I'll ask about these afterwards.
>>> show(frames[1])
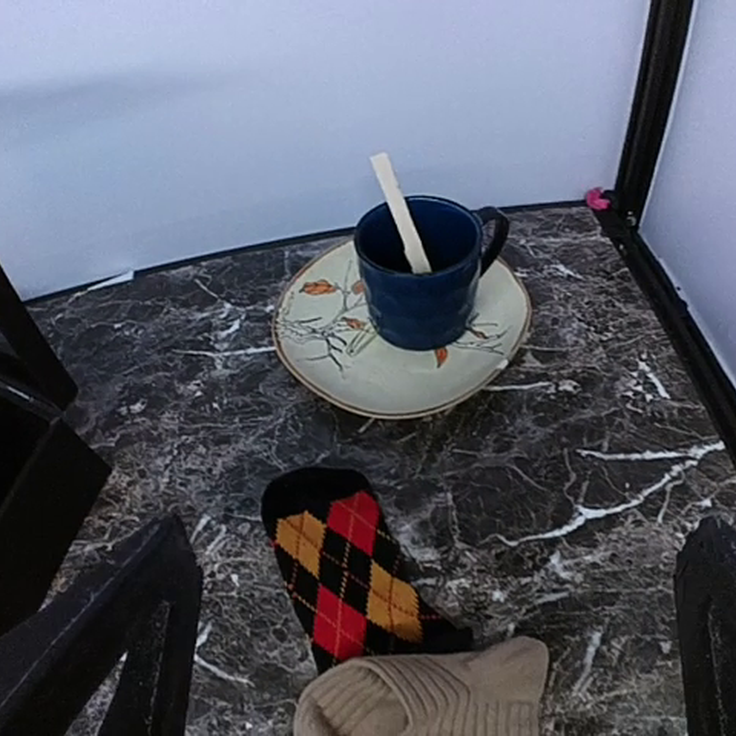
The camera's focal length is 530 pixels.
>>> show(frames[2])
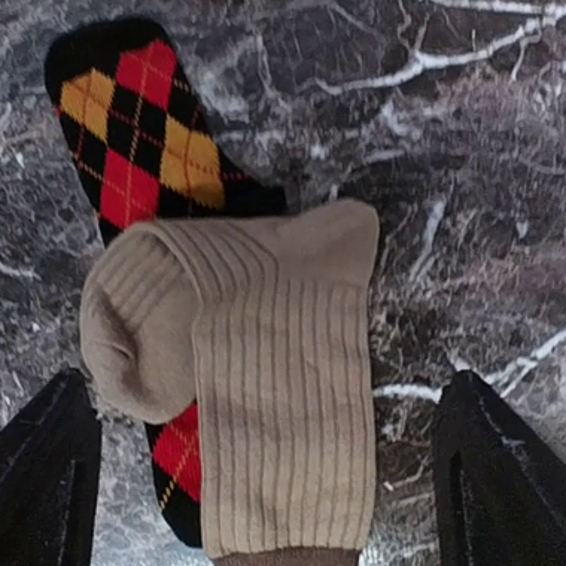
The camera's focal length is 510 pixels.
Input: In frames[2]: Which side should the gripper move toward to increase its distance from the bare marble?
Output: left
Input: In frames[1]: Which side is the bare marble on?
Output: right
